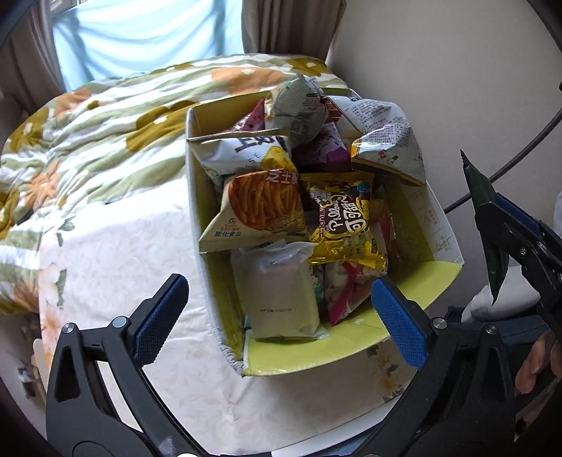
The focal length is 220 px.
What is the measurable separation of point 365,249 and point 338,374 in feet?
0.602

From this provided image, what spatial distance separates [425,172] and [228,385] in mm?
924

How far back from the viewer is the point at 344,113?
20.5cm

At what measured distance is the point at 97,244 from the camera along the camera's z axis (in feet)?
0.865

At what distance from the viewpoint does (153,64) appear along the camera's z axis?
3.112 ft

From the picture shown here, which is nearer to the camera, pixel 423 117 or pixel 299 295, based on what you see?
pixel 299 295

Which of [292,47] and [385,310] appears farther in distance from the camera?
[292,47]

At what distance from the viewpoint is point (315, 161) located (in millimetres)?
253

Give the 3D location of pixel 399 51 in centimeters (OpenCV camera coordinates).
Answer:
(50.9, -70.5, 62.7)

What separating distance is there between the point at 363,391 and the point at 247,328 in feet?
0.654

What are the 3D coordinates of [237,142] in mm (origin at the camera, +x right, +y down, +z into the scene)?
(-37, -61, 173)

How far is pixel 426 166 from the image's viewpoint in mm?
716

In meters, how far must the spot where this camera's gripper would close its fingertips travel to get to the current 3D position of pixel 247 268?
0.066

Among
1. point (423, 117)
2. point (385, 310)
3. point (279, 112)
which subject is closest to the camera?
point (385, 310)

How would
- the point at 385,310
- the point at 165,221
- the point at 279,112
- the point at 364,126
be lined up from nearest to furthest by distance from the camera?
the point at 385,310, the point at 364,126, the point at 279,112, the point at 165,221

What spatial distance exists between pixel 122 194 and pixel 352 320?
2.123ft

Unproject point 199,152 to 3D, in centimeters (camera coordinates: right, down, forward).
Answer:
(-7.1, -5.5, 17.5)

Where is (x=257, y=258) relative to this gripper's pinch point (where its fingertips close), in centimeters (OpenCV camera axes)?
(-2.0, 0.3, 5.7)

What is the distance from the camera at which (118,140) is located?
1.960 ft

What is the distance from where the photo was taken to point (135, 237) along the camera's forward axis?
0.281m

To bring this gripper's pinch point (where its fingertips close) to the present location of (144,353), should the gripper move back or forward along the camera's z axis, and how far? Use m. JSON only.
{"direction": "back", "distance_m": 0.073}

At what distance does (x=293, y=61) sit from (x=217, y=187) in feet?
3.662

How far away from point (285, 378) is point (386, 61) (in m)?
1.143

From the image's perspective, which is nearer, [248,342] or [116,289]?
[248,342]

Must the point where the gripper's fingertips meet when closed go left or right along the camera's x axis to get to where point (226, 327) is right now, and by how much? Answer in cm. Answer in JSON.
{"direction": "left", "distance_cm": 4.3}

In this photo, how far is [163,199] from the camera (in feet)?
1.050

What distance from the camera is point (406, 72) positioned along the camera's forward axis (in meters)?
0.648
